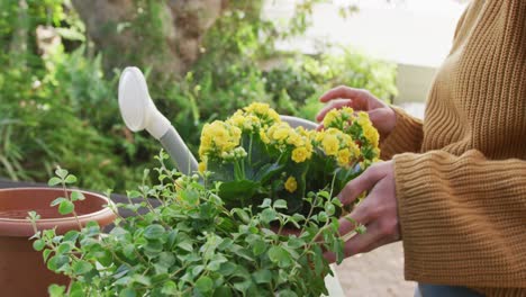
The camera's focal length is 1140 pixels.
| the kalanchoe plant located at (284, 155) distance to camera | 4.9 feet |
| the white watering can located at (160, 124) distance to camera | 5.4 feet |
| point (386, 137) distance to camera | 6.9 feet |
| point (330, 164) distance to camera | 5.0 feet |
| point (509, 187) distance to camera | 5.4 feet |
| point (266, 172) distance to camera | 4.9 feet |
